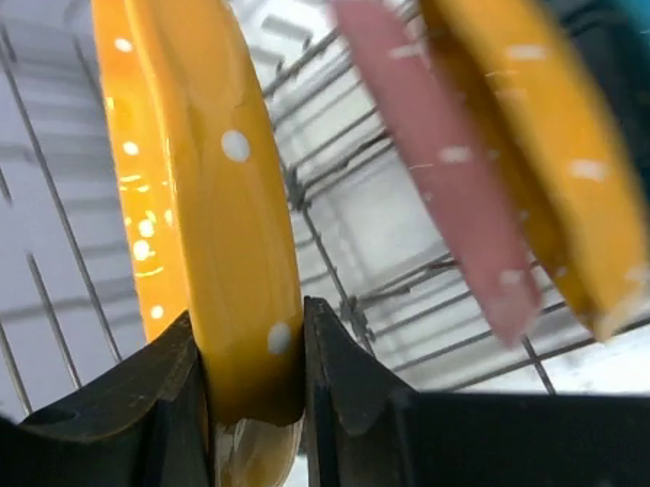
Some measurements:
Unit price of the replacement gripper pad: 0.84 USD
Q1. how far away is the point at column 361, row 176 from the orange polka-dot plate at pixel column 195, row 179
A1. 0.348 meters

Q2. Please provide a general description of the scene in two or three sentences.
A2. A dark gripper holds an orange item with white spots in front of a metal wire rack. Further spotted items, one pink and another orange, stand on the right side of the view. The surface behind and beneath the wires is pale.

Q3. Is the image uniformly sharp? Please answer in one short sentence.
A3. No, parts of the image are blurred, notably the items on the right.

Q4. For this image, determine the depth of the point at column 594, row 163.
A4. 0.182 meters

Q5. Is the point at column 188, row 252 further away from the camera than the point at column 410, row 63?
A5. No

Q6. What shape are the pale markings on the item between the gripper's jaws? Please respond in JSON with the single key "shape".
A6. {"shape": "round"}

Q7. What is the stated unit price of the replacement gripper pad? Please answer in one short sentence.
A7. The stated unit price is 0.84 USD.

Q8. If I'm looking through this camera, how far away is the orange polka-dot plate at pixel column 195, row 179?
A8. 0.101 meters

